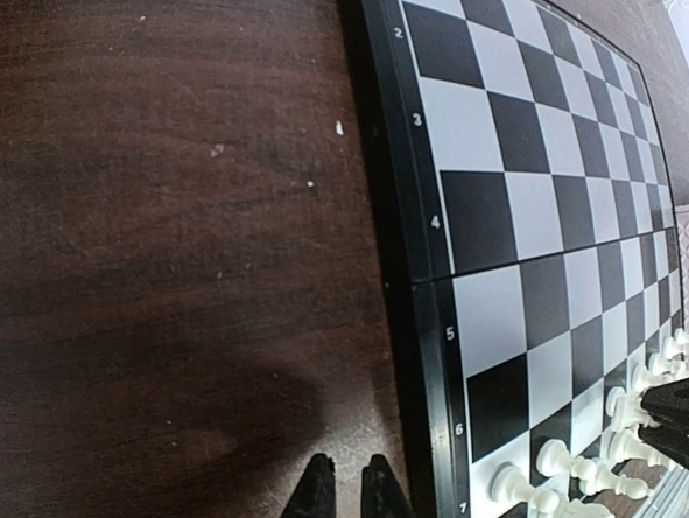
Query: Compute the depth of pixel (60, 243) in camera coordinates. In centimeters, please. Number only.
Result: 7.9
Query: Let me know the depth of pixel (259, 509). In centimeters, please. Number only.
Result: 9.6
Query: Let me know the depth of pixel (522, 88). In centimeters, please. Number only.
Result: 14.1
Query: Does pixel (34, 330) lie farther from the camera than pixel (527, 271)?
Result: no
